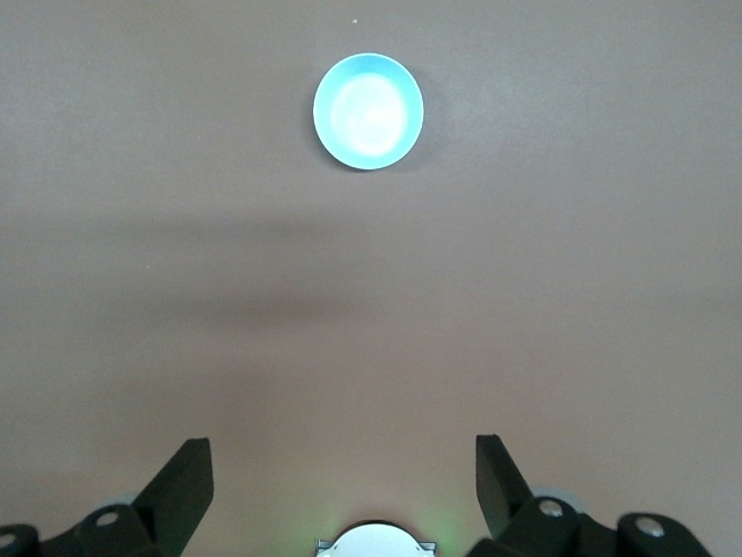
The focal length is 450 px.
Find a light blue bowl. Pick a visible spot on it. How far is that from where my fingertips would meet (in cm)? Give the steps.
Where the fingertips would meet: pixel (344, 443), depth ≈ 16.4 cm
Light blue bowl: pixel (366, 99), depth ≈ 52.1 cm
Forward = object depth - fingertip depth = 52.1 - 16.4 = 35.7 cm
Right of the fingertips ≈ 0.3 cm
Down from the fingertips ≈ -27.0 cm
Total distance = √(forward² + right² + down²) = √(35.7² + 0.3² + (-27.0)²) = 44.8 cm
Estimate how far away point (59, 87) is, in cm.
52.0
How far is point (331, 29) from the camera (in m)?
0.502
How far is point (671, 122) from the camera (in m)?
0.523
